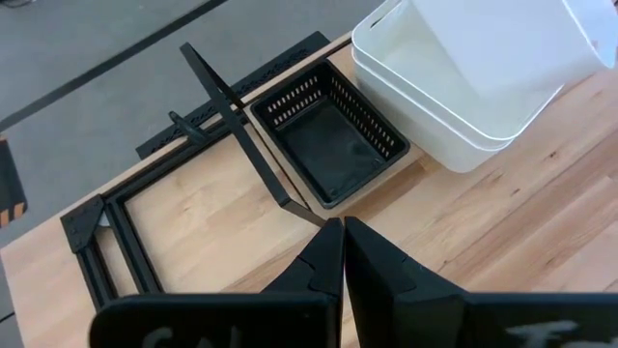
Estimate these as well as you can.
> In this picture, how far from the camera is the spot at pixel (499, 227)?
39.7 centimetres.
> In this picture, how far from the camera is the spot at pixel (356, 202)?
43.0 centimetres.
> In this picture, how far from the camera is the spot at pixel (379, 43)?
39.7 centimetres.
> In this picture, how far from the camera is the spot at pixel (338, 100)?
43.1 centimetres.
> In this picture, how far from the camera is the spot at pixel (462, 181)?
42.4 centimetres.
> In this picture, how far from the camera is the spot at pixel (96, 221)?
43.1 centimetres.
